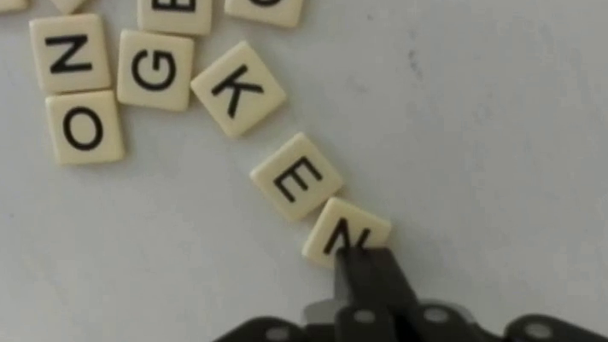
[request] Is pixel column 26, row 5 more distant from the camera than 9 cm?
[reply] Yep
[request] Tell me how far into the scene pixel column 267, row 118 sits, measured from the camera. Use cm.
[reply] 16.9 cm
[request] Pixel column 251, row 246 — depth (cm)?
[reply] 17.7 cm
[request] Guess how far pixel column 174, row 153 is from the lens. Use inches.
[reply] 6.7 in
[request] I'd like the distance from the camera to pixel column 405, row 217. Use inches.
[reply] 6.9 in
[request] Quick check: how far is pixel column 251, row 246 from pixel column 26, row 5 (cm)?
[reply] 8.8 cm
